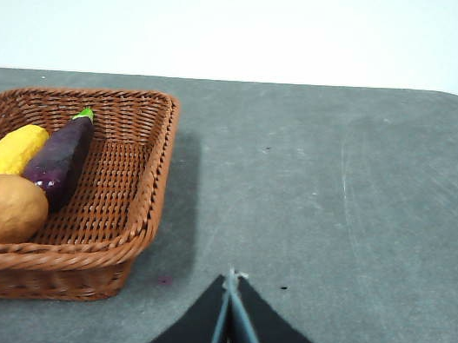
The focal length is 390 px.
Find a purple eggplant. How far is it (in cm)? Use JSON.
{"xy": [55, 168], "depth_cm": 32.0}
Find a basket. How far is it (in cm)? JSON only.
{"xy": [80, 258], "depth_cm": 21.7}
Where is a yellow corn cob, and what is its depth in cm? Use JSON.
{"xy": [8, 156], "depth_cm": 33.0}
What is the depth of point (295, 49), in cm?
67.5
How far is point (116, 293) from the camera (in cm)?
27.6
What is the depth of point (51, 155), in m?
0.339
